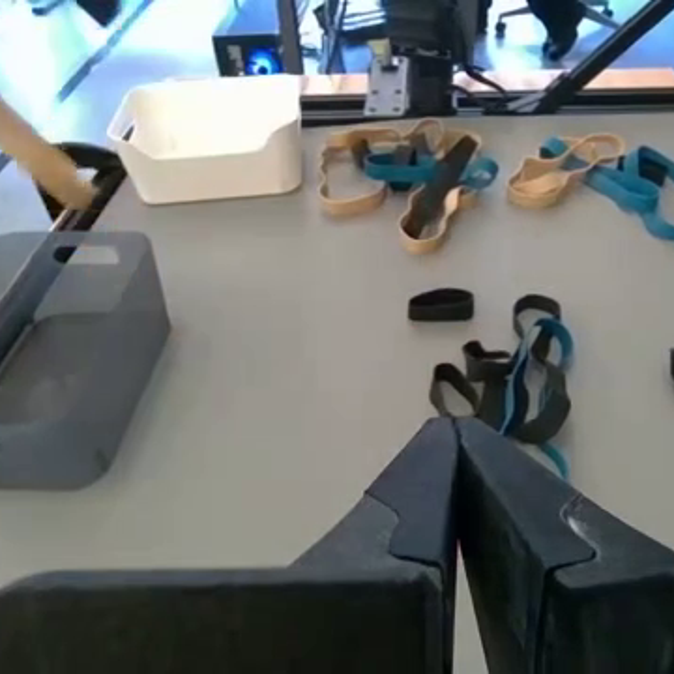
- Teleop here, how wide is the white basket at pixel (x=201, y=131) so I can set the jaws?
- 0.185 meters.
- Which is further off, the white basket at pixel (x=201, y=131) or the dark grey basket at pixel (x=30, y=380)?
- The white basket.
